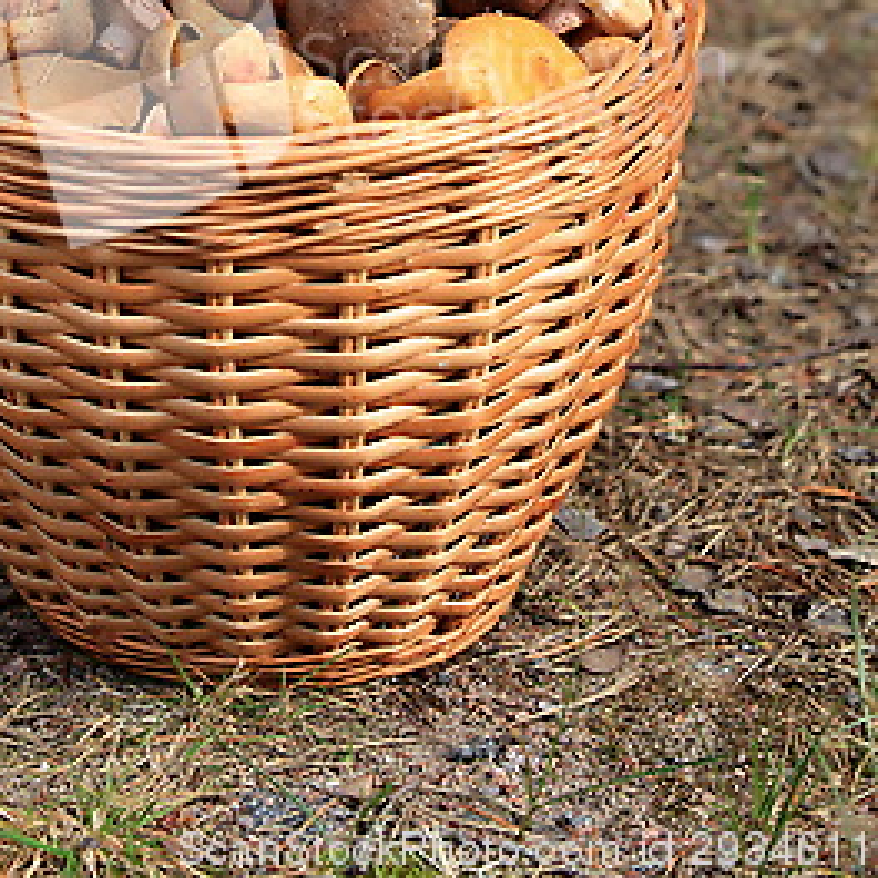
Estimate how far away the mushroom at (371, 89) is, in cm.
162.5
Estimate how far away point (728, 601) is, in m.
1.728
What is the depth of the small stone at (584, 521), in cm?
178.2
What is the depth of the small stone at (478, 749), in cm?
163.8
